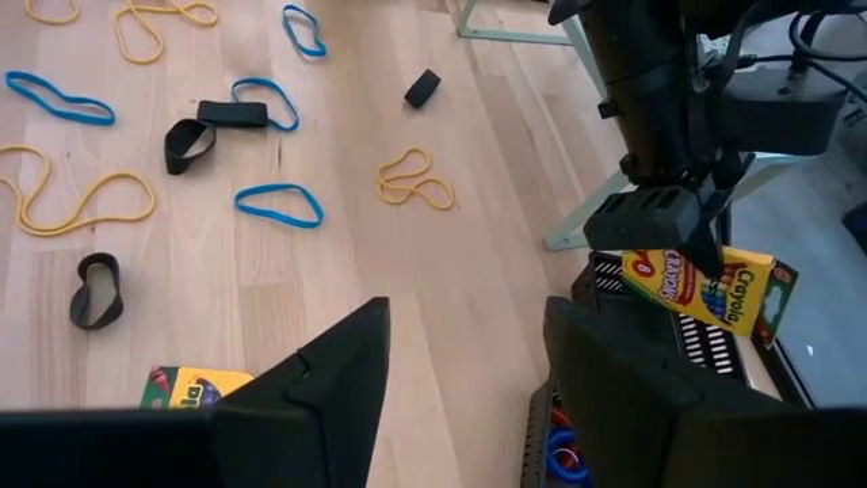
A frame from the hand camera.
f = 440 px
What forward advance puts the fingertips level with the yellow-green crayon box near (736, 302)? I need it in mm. 178mm
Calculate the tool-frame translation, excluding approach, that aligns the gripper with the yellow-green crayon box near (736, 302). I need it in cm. right 20.3cm / down 9.2cm
